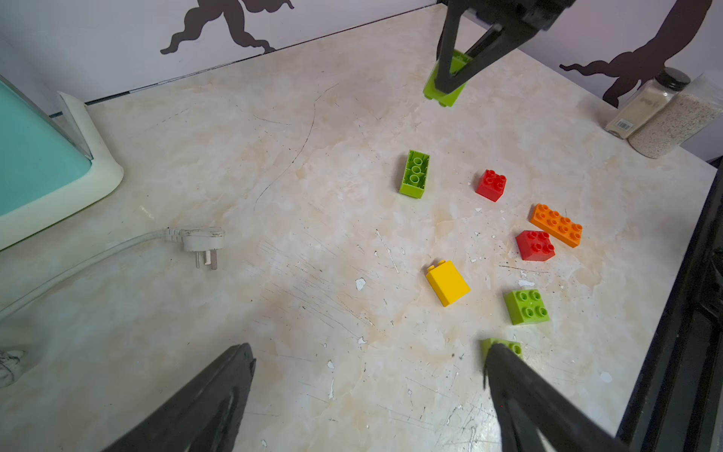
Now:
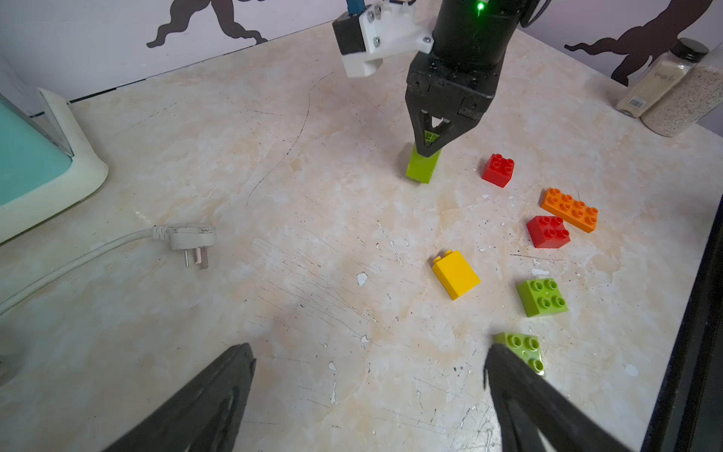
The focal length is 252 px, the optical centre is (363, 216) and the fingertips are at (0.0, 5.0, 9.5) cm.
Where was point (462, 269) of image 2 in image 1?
[454, 278]
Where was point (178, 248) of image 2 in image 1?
[190, 250]
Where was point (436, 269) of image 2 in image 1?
[430, 277]
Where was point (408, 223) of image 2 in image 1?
[405, 233]
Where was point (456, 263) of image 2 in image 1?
[448, 273]
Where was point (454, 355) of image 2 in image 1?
[444, 358]
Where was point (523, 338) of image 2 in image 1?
[507, 344]
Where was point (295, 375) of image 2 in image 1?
[296, 371]
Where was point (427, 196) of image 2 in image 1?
[423, 208]
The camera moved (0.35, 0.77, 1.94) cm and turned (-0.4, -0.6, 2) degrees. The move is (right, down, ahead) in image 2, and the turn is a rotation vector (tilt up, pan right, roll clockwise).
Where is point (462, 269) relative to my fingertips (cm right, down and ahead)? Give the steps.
Same point in image 1: (454, 278)
Lens distortion: small
Corrected for the turn = (454, 278) rotated by (0.4, 0.6, -2) degrees = (459, 273)
Shift in y = 273 - 269 = 4 px, too small to triangulate
Estimated depth ~ 26.6 cm
Right of the camera ~ 10.4 cm
Down from the camera ~ 5.2 cm
From the fingertips = (right, down, depth) - fingertips = (10.4, 5.2, 26.6) - (0.0, 5.0, 9.5) = (10.4, 0.2, 17.1) cm
Between the fingers? no
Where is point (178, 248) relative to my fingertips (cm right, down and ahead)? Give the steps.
Same point in image 1: (190, 250)
Lens distortion: small
Corrected for the turn = (190, 250) rotated by (0.4, 0.6, -2) degrees = (195, 254)
Shift in x = 195 - 178 = 17 px
Pixels from centre = 195 - 363 = -168 px
Depth = (focal length * move right - pixels from centre * move ahead) / shift = (252 * 0.35 - (-168) * 1.94) / 17 = (88.2 - (-325.92)) / 17 = 414.12 / 17 = 24.4 cm
Right of the camera ~ -18.0 cm
Down from the camera ~ 2.9 cm
From the fingertips = (right, down, depth) - fingertips = (-18.0, 2.9, 24.4) - (0.0, 5.0, 9.5) = (-18.0, -2.1, 14.9) cm
Between the fingers? no
